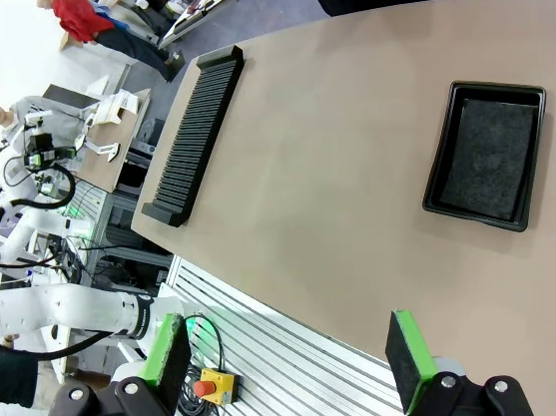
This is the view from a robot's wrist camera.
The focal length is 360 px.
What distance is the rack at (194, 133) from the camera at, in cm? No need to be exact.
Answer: 90
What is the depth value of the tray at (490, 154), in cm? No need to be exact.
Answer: 40
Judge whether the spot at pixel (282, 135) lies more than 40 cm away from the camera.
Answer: yes
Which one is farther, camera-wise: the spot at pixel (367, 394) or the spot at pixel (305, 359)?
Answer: spot at pixel (305, 359)
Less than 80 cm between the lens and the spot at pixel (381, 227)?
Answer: yes
